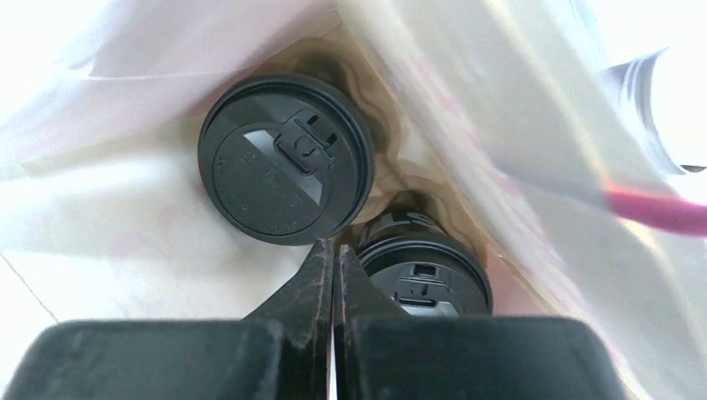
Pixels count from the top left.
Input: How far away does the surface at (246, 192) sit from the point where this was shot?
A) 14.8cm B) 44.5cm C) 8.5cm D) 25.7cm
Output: A
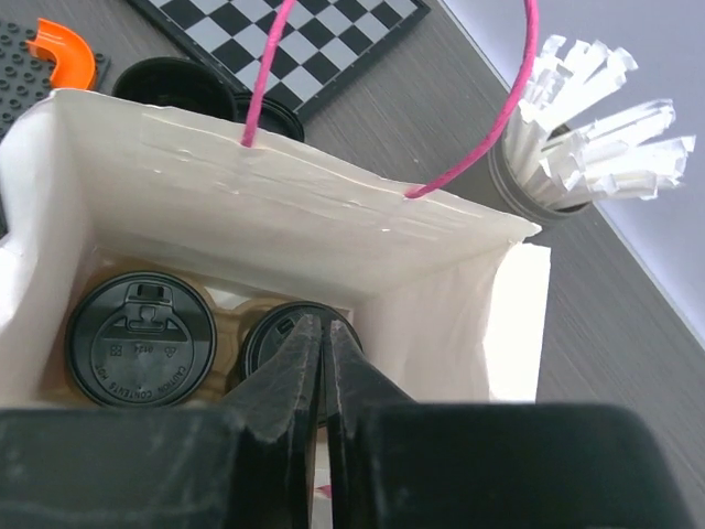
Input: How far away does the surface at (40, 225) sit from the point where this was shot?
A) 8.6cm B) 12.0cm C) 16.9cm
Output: C
